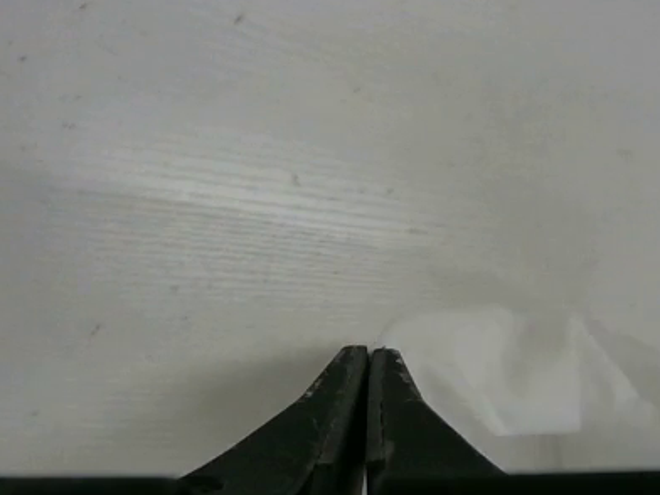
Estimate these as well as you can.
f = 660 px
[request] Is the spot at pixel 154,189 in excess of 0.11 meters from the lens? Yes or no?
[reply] Yes.
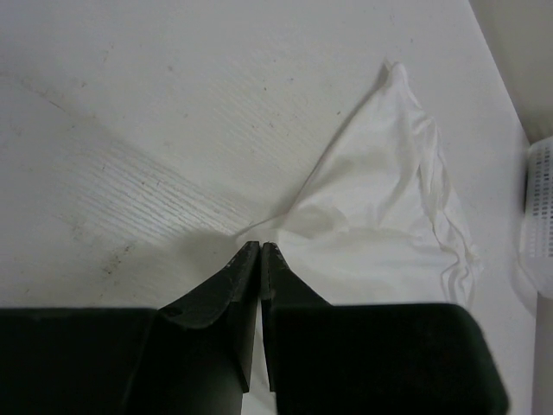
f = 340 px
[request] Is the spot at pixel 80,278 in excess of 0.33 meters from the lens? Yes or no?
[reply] No.
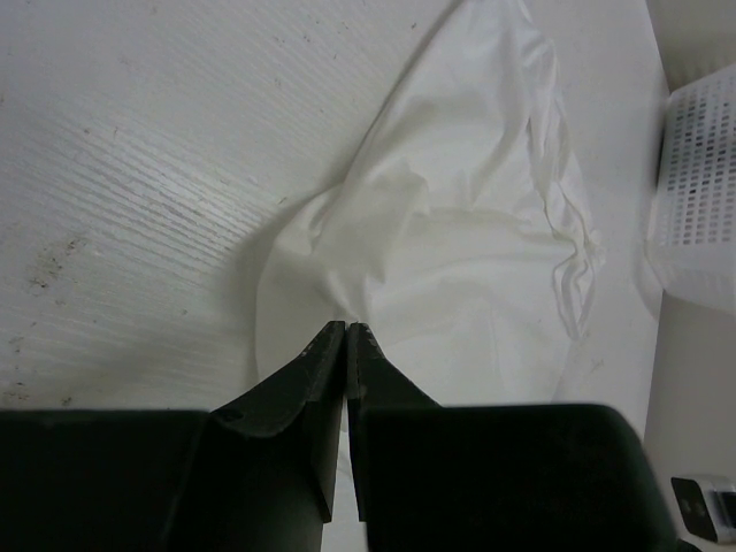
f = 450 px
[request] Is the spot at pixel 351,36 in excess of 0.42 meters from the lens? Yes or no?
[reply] No.
